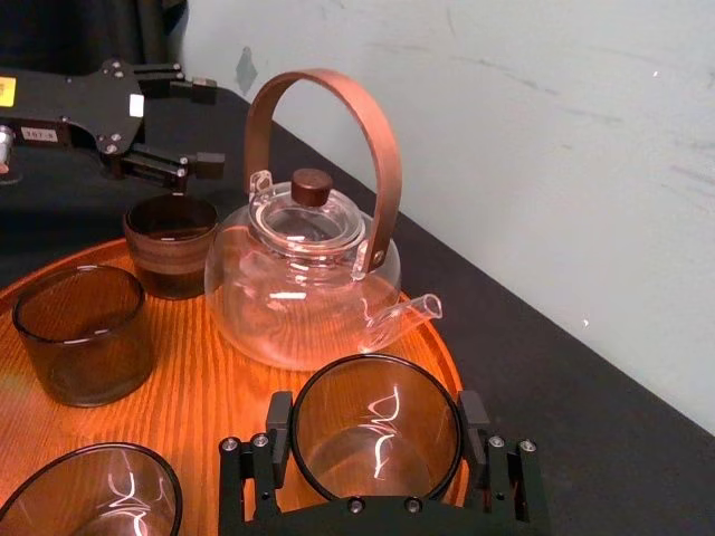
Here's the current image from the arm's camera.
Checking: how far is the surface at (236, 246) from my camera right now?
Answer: The depth is 0.295 m.
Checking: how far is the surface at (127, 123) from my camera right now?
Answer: The depth is 0.288 m.
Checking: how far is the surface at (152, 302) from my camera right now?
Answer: The depth is 0.342 m.
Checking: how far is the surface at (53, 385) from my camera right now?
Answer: The depth is 0.251 m.
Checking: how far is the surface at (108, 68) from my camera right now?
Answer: The depth is 0.306 m.
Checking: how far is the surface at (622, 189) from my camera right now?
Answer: The depth is 0.344 m.
